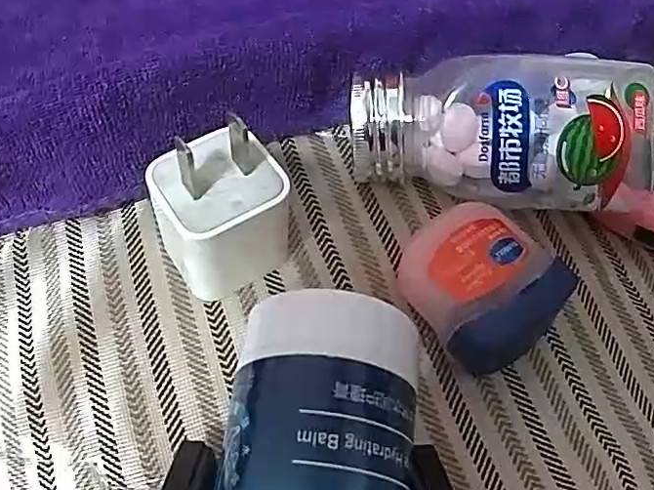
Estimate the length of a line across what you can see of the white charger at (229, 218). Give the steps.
True size ~ 3.6 cm
Opposite edges: (190, 140), (259, 277)
Apparent size = sqrt((259 - 190)**2 + (277 - 140)**2) = 153 px
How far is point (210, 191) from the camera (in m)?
0.13
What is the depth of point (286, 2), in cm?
19.4
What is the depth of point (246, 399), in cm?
9.9
